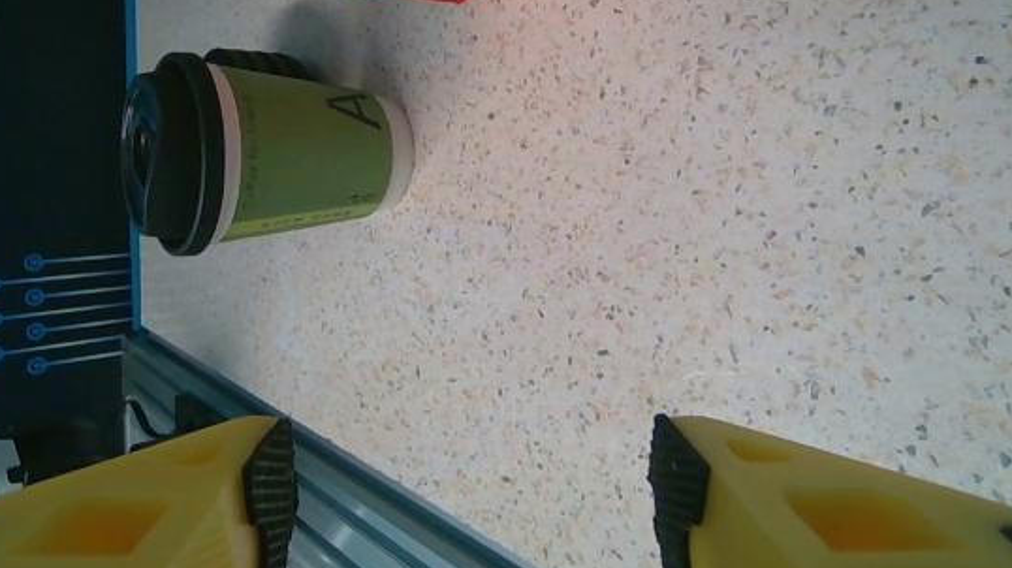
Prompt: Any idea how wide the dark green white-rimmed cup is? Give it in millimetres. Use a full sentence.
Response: A grasp on the dark green white-rimmed cup requires a jaw opening of about 72 millimetres.

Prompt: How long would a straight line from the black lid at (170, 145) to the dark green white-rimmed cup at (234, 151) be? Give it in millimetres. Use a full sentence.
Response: A straight line from the black lid at (170, 145) to the dark green white-rimmed cup at (234, 151) would be 24 millimetres long.

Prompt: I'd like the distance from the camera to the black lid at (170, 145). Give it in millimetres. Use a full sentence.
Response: In this image, the depth of the black lid at (170, 145) is roughly 290 millimetres.

